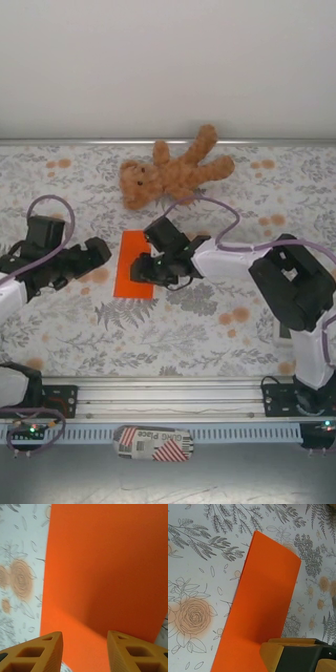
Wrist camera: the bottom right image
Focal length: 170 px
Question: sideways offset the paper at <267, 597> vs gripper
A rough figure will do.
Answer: 5 centimetres to the right.

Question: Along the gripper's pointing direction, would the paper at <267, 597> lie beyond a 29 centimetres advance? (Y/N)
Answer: N.

